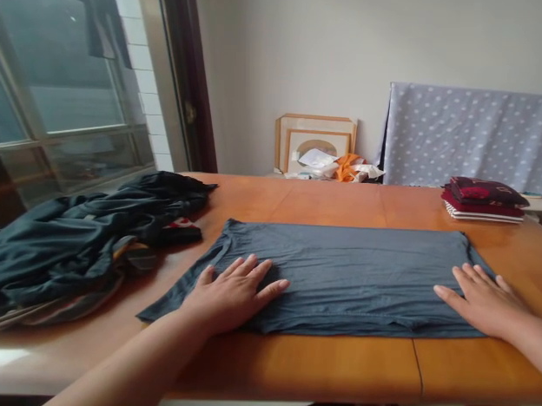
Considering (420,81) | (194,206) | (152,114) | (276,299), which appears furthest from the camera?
(152,114)

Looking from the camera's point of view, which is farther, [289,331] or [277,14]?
[277,14]

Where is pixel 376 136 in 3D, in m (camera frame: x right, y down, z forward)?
(0.563, -0.493, 1.414)

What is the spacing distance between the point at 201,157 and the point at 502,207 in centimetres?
153.2

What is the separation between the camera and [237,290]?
17.50 inches

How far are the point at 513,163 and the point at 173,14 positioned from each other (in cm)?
193.9

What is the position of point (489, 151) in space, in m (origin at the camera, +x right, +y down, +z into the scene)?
(1.189, -0.374, 1.239)

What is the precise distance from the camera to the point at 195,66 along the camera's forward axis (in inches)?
54.82

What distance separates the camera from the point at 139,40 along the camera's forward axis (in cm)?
140.8

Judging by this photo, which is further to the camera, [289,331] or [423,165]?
[423,165]

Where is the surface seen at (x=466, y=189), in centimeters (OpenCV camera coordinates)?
(50.7, -4.0, 62.1)

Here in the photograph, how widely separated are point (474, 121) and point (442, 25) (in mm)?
621

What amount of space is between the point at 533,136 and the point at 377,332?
1.635 m

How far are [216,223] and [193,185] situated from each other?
0.759ft

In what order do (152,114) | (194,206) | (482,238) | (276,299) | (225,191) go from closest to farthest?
1. (276,299)
2. (482,238)
3. (194,206)
4. (225,191)
5. (152,114)

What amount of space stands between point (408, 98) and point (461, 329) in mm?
1325

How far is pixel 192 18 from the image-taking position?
1268 millimetres

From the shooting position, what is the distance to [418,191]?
2.961 feet

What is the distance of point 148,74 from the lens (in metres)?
1.483

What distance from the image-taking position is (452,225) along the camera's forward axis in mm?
656

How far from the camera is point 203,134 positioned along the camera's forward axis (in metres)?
1.624

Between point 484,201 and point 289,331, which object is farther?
point 484,201

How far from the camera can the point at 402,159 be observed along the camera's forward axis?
4.598 feet
